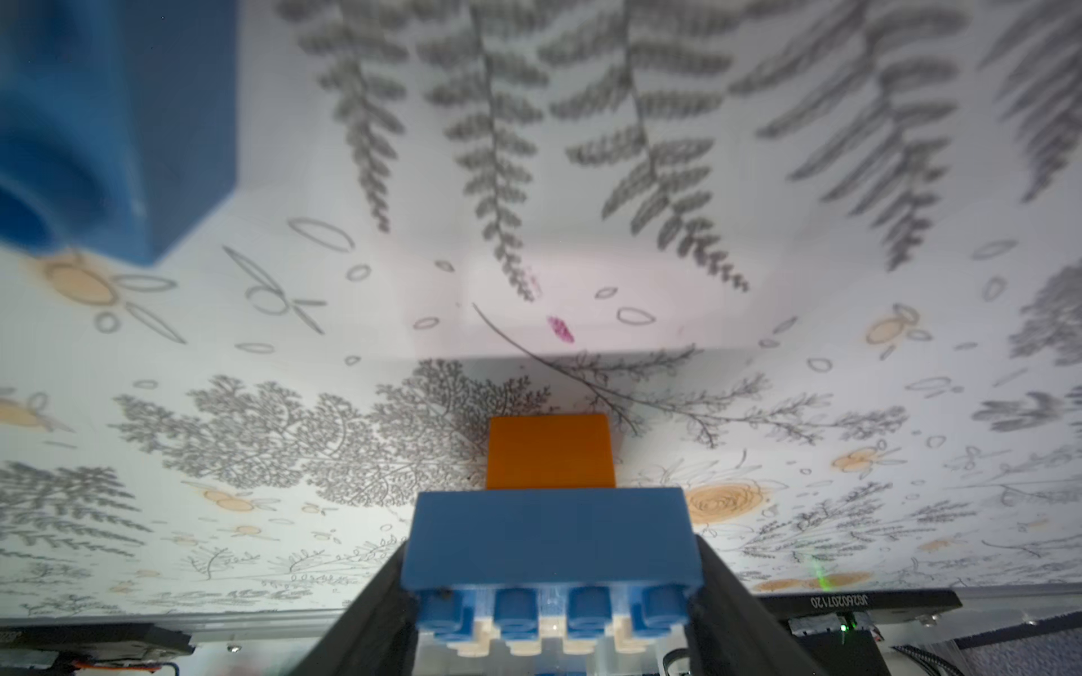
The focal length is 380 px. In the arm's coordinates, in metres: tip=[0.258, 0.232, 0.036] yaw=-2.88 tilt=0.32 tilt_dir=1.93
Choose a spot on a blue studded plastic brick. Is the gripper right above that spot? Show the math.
Blue studded plastic brick: at (550, 538)
Where the gripper would land: (549, 556)
Offset right in the image: about 0.000 m
Offset up in the image: about 0.019 m
Image right, in the arm's axes = (cos(yaw), sin(yaw)) = (cos(-2.88), sin(-2.88)) = (-0.966, -0.259)
Image up, in the arm's axes = (-sin(yaw), cos(yaw)) = (0.259, -0.966)
Move = offset right * image right + offset up * image up = 0.000 * (-0.966, -0.259) + 0.019 * (0.259, -0.966) = (0.005, -0.018) m
Target = tip + move = (0.258, 0.232) + (0.005, -0.018) = (0.263, 0.214) m
Length of the move = sqrt(0.005^2 + (-0.018)^2) = 0.019 m
Lined up (within 0.02 m)? 0.019 < 0.02, so yes
